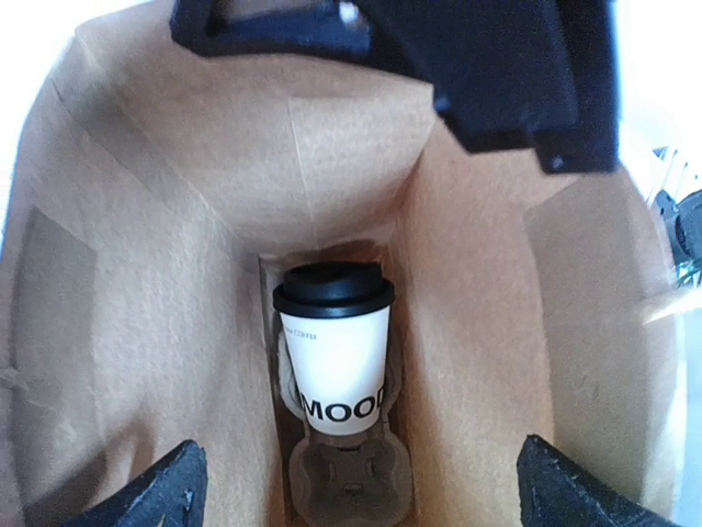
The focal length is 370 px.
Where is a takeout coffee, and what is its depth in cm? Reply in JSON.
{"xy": [332, 304], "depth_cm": 23.1}
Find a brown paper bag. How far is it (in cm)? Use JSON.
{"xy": [173, 167], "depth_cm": 14.7}
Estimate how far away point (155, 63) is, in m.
0.090
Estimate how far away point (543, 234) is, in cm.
8.5
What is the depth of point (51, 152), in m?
0.075
